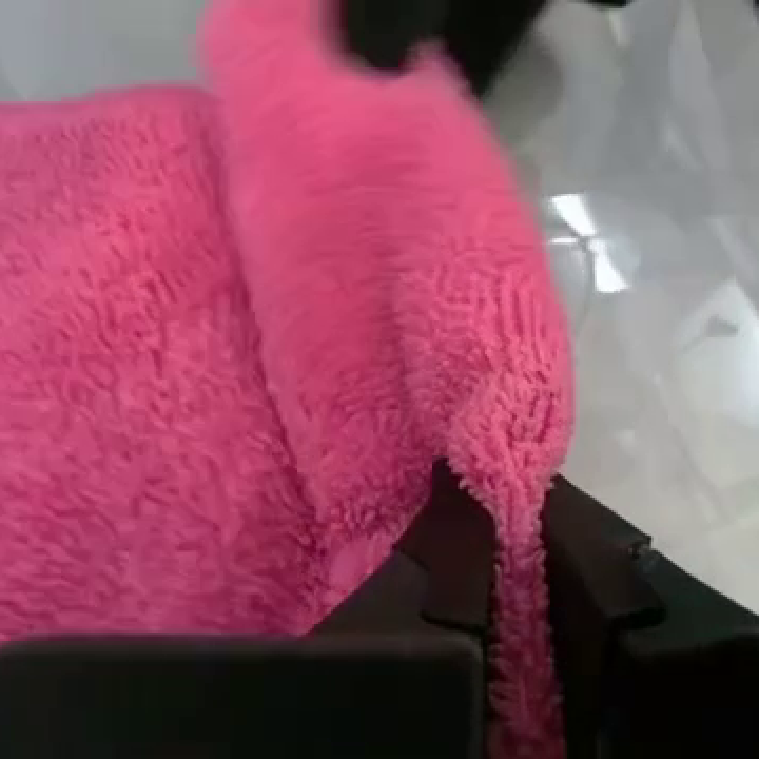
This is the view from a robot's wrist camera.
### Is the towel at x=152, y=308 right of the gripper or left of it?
left

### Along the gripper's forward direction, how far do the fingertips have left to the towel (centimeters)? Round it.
3 cm

